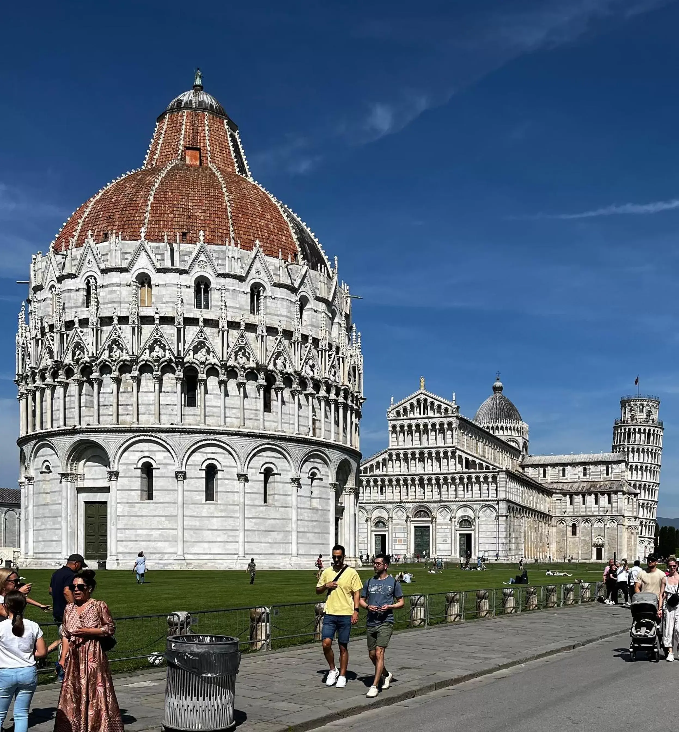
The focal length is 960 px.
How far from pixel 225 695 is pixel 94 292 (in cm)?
5059

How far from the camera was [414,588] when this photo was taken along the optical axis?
139 ft

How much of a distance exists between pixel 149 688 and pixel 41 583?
29464 millimetres

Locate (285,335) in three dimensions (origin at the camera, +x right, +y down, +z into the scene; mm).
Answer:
(-3541, -2020, 62656)

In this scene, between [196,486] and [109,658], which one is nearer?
[109,658]

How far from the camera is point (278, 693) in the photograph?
48.2ft

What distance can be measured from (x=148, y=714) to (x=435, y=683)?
16.5ft

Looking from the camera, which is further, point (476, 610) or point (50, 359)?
point (50, 359)

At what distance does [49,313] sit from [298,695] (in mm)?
51610

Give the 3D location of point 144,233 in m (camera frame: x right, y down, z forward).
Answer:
(-12.37, -8.40, 60.91)

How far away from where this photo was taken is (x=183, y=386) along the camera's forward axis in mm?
58625

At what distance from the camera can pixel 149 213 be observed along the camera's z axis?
6188 cm

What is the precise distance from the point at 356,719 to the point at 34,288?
55.6 meters

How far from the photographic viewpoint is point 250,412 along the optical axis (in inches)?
2357

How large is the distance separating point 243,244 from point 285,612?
45.1 metres

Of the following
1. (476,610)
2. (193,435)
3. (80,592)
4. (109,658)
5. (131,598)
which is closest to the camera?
(80,592)

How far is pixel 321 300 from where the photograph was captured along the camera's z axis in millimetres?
66312

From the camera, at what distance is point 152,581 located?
45625 millimetres

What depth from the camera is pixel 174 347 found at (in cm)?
5847

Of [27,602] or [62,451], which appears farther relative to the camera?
[62,451]

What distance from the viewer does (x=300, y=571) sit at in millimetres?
58500

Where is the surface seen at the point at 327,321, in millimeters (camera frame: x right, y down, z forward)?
(-847, -3057, 66250)

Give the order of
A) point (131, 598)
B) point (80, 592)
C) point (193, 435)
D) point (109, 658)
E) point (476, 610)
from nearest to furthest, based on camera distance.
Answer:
point (80, 592) < point (109, 658) < point (476, 610) < point (131, 598) < point (193, 435)
